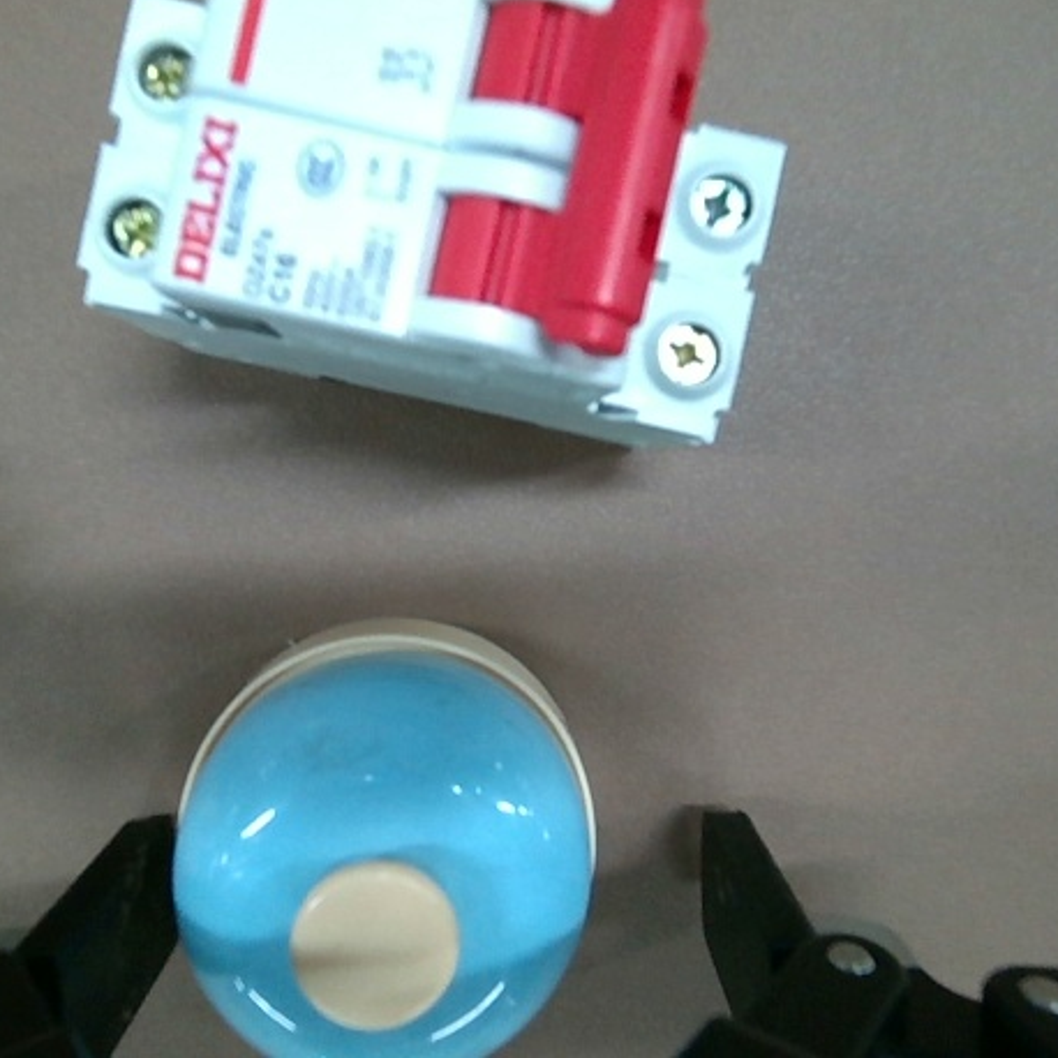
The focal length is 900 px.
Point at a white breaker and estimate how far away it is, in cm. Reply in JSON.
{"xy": [310, 116], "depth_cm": 7.8}
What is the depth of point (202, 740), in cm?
14.3
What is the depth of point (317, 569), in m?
0.143
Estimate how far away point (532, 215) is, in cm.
7.7
